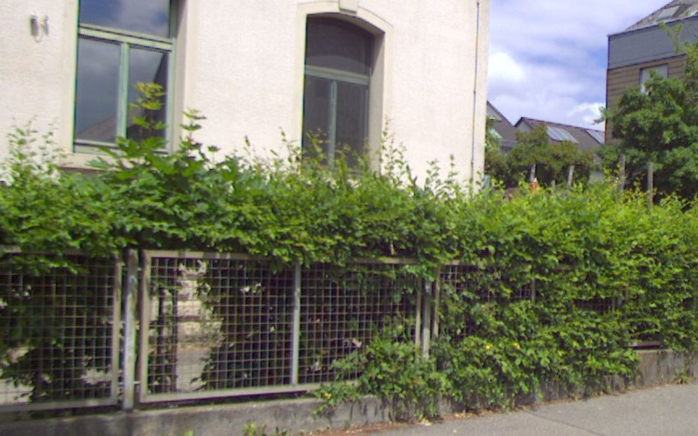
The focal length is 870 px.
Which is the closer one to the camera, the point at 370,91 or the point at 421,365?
the point at 421,365

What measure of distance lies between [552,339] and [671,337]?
157cm

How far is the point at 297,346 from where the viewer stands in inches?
274

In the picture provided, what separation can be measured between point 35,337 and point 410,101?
6954 millimetres

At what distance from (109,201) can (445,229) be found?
8.40 ft

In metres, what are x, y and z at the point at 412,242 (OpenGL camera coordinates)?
(0.53, -0.20, -7.09)

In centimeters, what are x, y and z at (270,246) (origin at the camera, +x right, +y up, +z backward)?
(-52, -19, -610)

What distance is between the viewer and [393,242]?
266 inches

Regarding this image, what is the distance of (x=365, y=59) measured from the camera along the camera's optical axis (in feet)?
39.3

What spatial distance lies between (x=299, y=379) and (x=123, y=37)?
5.20 meters

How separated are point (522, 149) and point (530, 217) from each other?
2862cm

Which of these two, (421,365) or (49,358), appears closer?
(49,358)

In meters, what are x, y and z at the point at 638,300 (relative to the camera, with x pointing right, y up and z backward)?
(2.79, -0.77, -8.11)

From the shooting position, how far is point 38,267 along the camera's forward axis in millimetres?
5420

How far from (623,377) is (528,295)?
4.54 feet

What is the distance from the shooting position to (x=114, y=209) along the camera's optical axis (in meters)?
5.72

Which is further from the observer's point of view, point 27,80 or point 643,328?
point 27,80

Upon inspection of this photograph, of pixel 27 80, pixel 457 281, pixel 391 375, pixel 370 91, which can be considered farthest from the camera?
pixel 370 91

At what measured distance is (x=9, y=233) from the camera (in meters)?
5.42

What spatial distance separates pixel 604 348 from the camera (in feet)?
25.8

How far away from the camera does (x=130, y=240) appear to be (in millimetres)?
5926

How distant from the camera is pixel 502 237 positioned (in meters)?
7.26

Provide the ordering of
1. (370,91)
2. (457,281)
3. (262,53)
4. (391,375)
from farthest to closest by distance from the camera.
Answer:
(370,91) > (262,53) > (457,281) > (391,375)
